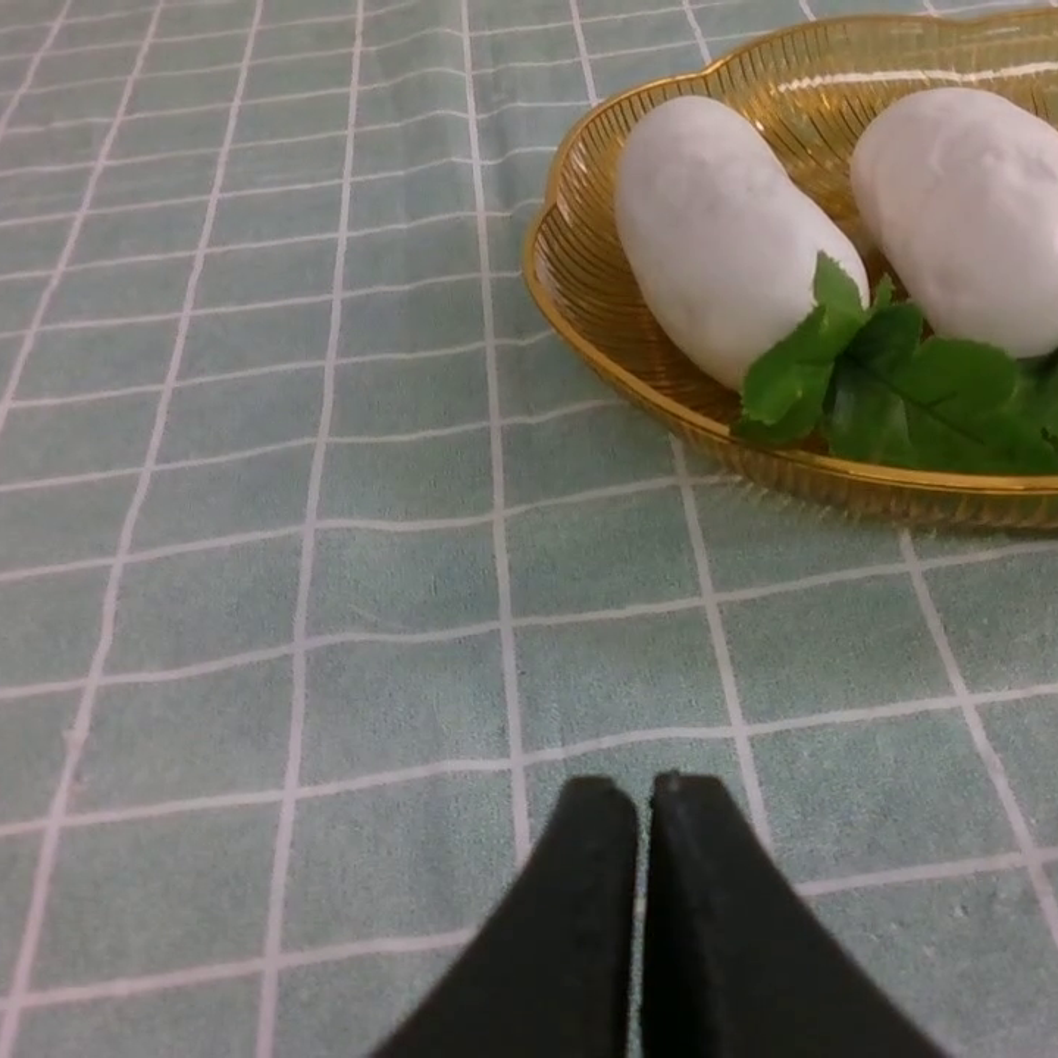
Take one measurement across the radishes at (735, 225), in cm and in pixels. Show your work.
Actual size ≈ 4.8 cm
Endpoints: (643, 298), (792, 180)
Size in the image = √((792 - 643)² + (298 - 180)²) = 190 px
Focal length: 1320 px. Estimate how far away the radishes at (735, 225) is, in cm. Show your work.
Depth = focal length · actual size / size in the image = 1320 · 4.8 / 190 = 33.3 cm
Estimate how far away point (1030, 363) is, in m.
0.322
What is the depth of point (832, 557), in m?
0.314
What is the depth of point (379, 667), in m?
0.300
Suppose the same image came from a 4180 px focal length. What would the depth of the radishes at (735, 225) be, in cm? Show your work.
Depth = focal length · actual size / size in the image = 4180 · 4.8 / 190 = 105.6 cm
